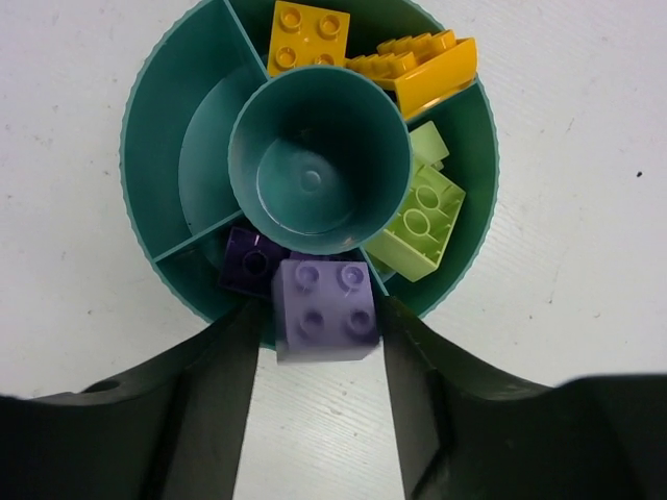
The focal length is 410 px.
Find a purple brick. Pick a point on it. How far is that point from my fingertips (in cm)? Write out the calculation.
Where the fingertips would meet: at (321, 306), depth: about 14.9 cm
Purple brick: at (323, 299), depth: about 12.7 cm
Forward = object depth - fingertip depth = 12.7 - 14.9 = -2.2 cm
Right of the fingertips: about 0.2 cm
Down from the fingertips: about -0.5 cm
Total distance = sqrt(forward^2 + right^2 + down^2) = sqrt((-2.2)^2 + 0.2^2 + (-0.5)^2) = 2.3 cm
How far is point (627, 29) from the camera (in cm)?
26.5
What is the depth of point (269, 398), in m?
0.27
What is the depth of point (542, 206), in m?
0.27
